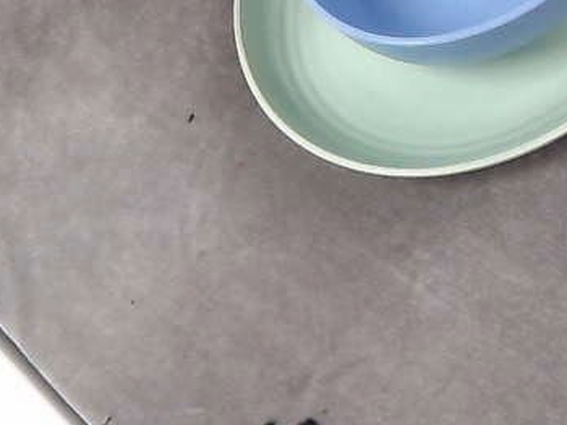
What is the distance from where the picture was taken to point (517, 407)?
0.264 metres

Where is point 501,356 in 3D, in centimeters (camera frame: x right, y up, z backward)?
(8.2, -5.4, -27.2)

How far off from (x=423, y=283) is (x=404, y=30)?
0.364 ft

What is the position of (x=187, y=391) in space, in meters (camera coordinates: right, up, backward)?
(-0.044, -0.082, -0.331)

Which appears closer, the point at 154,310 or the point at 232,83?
the point at 154,310

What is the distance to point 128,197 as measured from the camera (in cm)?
38.3

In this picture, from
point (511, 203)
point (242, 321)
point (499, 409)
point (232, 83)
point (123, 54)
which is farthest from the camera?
point (123, 54)

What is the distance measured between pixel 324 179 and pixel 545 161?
0.095m

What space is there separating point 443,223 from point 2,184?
0.864 feet

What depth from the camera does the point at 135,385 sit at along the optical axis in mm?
345

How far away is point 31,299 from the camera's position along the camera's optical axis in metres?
0.392

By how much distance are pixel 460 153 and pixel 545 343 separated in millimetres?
81

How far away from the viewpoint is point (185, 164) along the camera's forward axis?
0.373 meters

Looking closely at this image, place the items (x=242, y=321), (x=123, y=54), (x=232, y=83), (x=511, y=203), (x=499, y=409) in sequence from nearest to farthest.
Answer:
(x=499, y=409) < (x=511, y=203) < (x=242, y=321) < (x=232, y=83) < (x=123, y=54)

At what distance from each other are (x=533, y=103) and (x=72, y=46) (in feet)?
0.889

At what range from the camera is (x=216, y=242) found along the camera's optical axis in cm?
35.0

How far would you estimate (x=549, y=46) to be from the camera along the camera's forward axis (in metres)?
0.296

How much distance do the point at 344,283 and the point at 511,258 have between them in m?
0.070

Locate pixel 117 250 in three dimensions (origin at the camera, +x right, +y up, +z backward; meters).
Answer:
(-0.085, -0.020, -0.375)

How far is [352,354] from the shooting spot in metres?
0.300

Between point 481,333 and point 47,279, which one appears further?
point 47,279

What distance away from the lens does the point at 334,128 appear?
0.326 m
